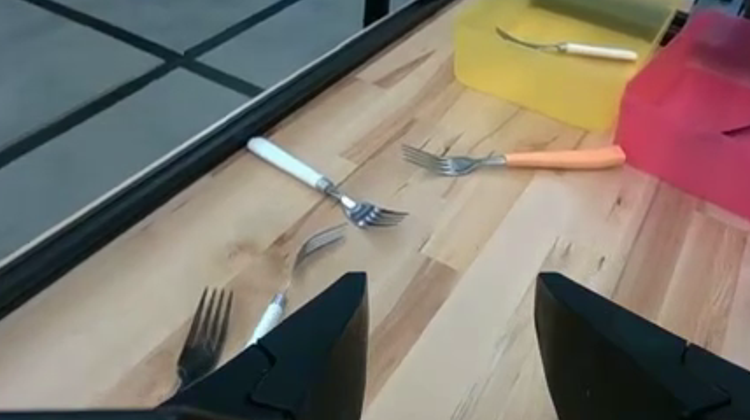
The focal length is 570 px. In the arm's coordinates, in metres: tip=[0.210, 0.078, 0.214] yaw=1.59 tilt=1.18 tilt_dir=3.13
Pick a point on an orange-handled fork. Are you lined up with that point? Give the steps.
Orange-handled fork: at (591, 158)
Spot straight below the gripper: below the picture
Gap right in the picture ≈ 0.175 m
Gap up in the picture ≈ 0.325 m
Picture right, in the arm's axes = (cos(yaw), sin(yaw)) = (cos(1.59), sin(1.59)) = (-0.019, 1.000)
Picture up, in the arm's axes = (-sin(yaw), cos(yaw)) = (-1.000, -0.019)
Move = gap right × picture right + gap up × picture up = 0.175 × (-0.019, 1.000) + 0.325 × (-1.000, -0.019) = (-0.328, 0.169) m
New position = tip + move = (0.210, 0.078) + (-0.328, 0.169) = (-0.118, 0.247) m
Distance to move = √((-0.328)² + 0.169²) = 0.369 m
Lined up (within 0.02 m)? 0.369 ≥ 0.02, so no
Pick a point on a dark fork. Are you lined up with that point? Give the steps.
Dark fork: at (197, 361)
Spot straight below the gripper: below the picture
Gap right in the picture ≈ -0.117 m
Gap up in the picture ≈ 0.119 m
Picture right, in the arm's axes = (cos(yaw), sin(yaw)) = (cos(1.59), sin(1.59)) = (-0.019, 1.000)
Picture up, in the arm's axes = (-sin(yaw), cos(yaw)) = (-1.000, -0.019)
Move = gap right × picture right + gap up × picture up = -0.117 × (-0.019, 1.000) + 0.119 × (-1.000, -0.019) = (-0.117, -0.119) m
New position = tip + move = (0.210, 0.078) + (-0.117, -0.119) = (0.093, -0.041) m
Distance to move = √((-0.117)² + (-0.119)²) = 0.167 m
Lined up (within 0.02 m)? 0.167 ≥ 0.02, so no
